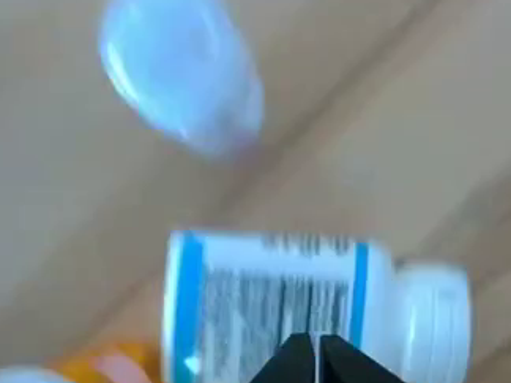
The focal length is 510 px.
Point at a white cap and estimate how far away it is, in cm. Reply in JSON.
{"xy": [434, 298], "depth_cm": 13.7}
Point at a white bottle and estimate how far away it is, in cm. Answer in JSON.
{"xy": [259, 287], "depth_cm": 13.1}
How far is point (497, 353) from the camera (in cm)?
17.1
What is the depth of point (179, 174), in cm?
17.9
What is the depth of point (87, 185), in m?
0.183
